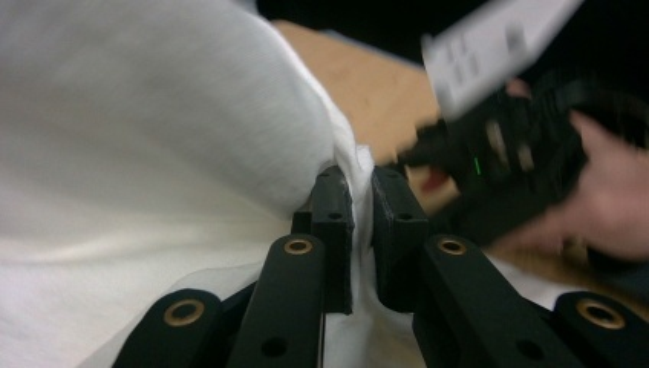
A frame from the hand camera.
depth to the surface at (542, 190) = 158 millimetres
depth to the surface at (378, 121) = 351 millimetres
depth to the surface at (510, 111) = 165 millimetres
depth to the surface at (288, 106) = 119 millimetres
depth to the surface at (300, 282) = 62 millimetres
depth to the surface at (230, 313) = 62 millimetres
